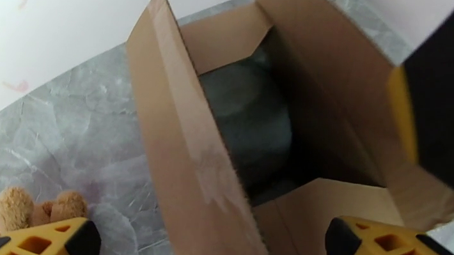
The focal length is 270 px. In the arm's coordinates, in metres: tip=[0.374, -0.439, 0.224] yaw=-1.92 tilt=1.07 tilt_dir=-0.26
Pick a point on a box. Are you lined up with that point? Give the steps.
Box: at (333, 72)
Going straight down, the gripper lands at: (226, 238)
Offset right in the picture ~ 0.068 m
Offset up in the picture ~ 0.092 m
Picture right, in the arm's axes = (cos(yaw), sin(yaw)) = (cos(-1.92), sin(-1.92)) = (-0.342, -0.940)
Picture up, in the arm's axes = (-sin(yaw), cos(yaw)) = (0.940, -0.342)
Move = offset right * picture right + offset up * picture up = 0.068 * (-0.342, -0.940) + 0.092 * (0.940, -0.342) = (0.063, -0.095) m
Target = tip + move = (0.374, -0.439) + (0.063, -0.095) = (0.437, -0.534) m
Length of the move = sqrt(0.063**2 + (-0.095)**2) = 0.114 m
Lined up (within 0.02 m)? 0.114 >= 0.02, so no
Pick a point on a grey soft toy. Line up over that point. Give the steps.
Grey soft toy: at (246, 101)
Going straight down, the gripper lands at: (226, 238)
Offset right in the picture ~ 0.012 m
Offset up in the picture ~ 0.120 m
Picture right, in the arm's axes = (cos(yaw), sin(yaw)) = (cos(-1.92), sin(-1.92)) = (-0.342, -0.940)
Picture up, in the arm's axes = (-sin(yaw), cos(yaw)) = (0.940, -0.342)
Move = offset right * picture right + offset up * picture up = 0.012 * (-0.342, -0.940) + 0.120 * (0.940, -0.342) = (0.109, -0.052) m
Target = tip + move = (0.374, -0.439) + (0.109, -0.052) = (0.483, -0.491) m
Length of the move = sqrt(0.109**2 + (-0.052)**2) = 0.121 m
Already lined up (within 0.02 m)? 0.121 >= 0.02, so no
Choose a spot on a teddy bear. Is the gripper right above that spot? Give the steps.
Teddy bear: at (9, 211)
Going straight down, the gripper lands at: (226, 238)
Offset right in the picture ~ -0.226 m
Offset up in the picture ~ 0.004 m
Picture right, in the arm's axes = (cos(yaw), sin(yaw)) = (cos(-1.92), sin(-1.92)) = (-0.342, -0.940)
Picture up, in the arm's axes = (-sin(yaw), cos(yaw)) = (0.940, -0.342)
Move = offset right * picture right + offset up * picture up = -0.226 * (-0.342, -0.940) + 0.004 * (0.940, -0.342) = (0.081, 0.211) m
Target = tip + move = (0.374, -0.439) + (0.081, 0.211) = (0.455, -0.228) m
Length of the move = sqrt(0.081**2 + 0.211**2) = 0.226 m
Lined up (within 0.02 m)? 0.226 >= 0.02, so no
